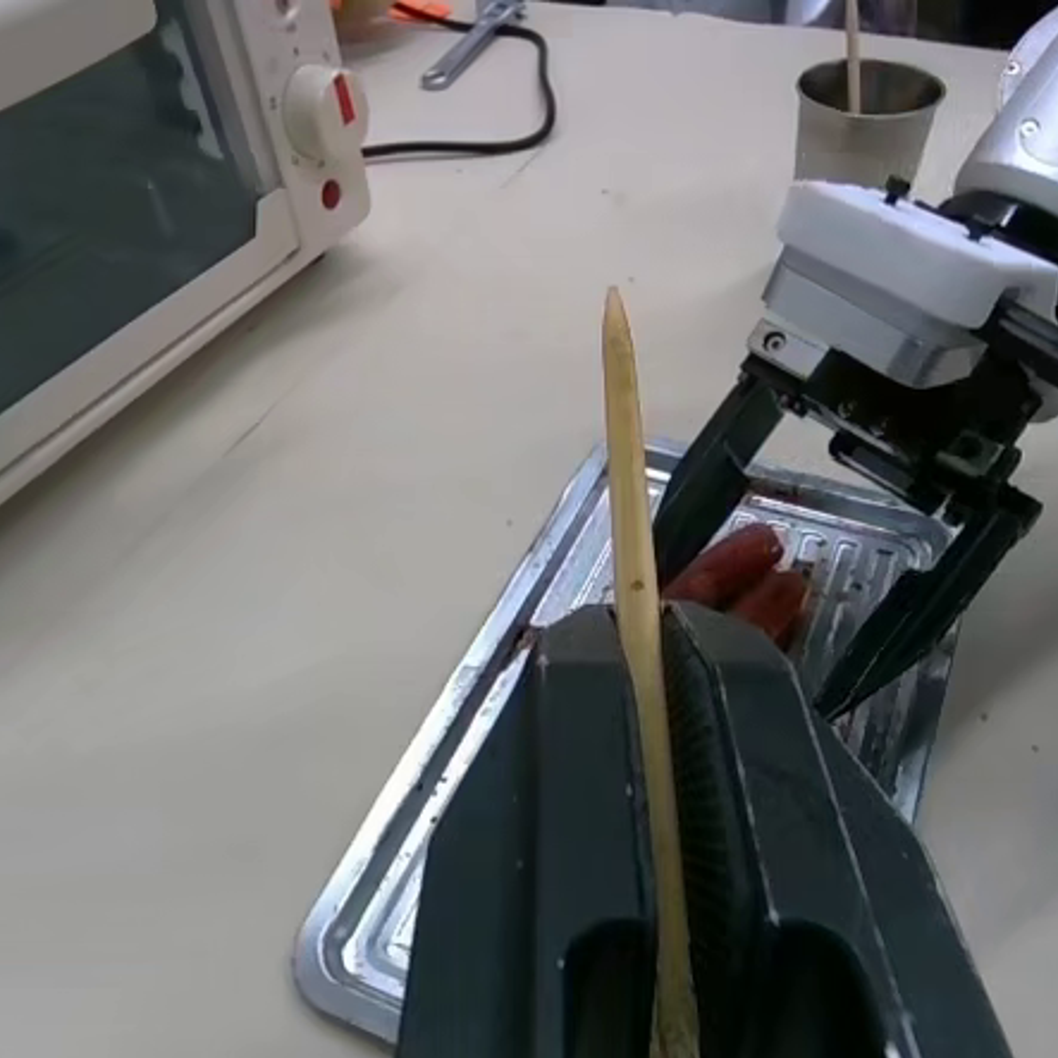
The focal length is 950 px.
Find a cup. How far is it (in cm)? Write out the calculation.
Location: (863, 149)
Endpoints: (799, 121), (931, 125)
Size in the image = sqrt((931 - 799)^2 + (125 - 121)^2) = 132 px
True size: about 5.6 cm
Depth = focal length * true size / size in the image = 950 * 5.6 / 132 = 40.3 cm
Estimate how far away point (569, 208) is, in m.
0.495
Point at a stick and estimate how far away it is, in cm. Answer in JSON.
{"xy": [677, 1025], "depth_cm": 6.9}
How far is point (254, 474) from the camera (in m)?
0.367
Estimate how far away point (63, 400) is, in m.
0.351
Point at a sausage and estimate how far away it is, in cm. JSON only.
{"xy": [746, 555], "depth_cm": 30.8}
